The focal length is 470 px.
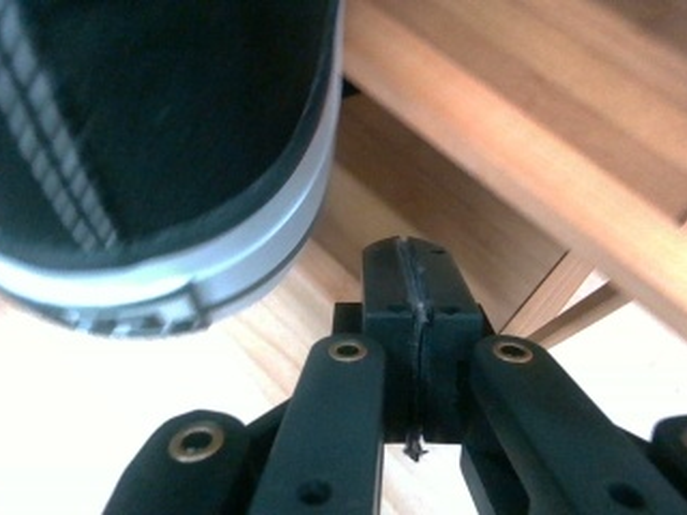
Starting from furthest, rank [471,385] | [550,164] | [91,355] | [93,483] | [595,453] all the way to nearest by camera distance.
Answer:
[91,355] → [93,483] → [550,164] → [471,385] → [595,453]

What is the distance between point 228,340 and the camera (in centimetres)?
28.4

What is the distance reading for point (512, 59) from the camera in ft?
0.461

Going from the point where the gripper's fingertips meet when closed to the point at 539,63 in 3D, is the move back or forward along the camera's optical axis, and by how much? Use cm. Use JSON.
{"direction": "forward", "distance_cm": 2.9}

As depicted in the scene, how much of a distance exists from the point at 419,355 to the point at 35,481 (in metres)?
0.257

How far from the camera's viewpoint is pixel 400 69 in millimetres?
129

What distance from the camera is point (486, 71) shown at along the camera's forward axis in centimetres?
13.7

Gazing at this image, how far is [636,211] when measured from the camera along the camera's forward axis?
113 mm

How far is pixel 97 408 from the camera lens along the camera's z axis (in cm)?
26.2

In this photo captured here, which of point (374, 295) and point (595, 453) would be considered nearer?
point (595, 453)

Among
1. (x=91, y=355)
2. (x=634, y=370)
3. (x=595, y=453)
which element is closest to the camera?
(x=595, y=453)

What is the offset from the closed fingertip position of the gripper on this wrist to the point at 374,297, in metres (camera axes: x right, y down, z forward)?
(-0.006, 0.001, -0.024)

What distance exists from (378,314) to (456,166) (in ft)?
0.946

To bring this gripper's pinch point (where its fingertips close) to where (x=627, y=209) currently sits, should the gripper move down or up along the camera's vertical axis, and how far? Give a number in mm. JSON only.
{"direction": "up", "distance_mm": 18}

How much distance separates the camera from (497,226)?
0.328 m

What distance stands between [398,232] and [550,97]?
19.0 centimetres

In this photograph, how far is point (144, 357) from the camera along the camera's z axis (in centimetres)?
27.6

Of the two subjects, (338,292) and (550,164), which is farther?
(338,292)

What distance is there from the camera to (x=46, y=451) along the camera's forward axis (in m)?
0.251

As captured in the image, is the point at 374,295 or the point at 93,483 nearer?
the point at 374,295

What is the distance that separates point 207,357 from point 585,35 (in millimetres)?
244

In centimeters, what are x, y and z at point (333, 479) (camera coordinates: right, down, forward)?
(-0.1, 2.4, 5.0)

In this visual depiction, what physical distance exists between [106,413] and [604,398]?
29.6 cm

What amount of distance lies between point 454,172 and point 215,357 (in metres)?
0.211

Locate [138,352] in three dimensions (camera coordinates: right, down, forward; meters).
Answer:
(-0.120, 0.056, 0.276)

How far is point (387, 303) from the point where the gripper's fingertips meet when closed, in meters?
0.027

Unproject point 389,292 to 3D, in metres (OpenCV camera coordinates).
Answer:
(0.009, 0.007, 0.089)
